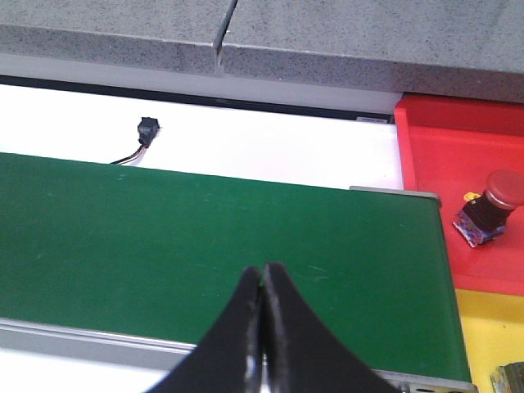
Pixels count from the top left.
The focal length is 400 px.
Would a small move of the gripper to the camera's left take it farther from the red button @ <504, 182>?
yes
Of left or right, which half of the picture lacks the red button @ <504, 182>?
left
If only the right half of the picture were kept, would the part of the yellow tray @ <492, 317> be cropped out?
no
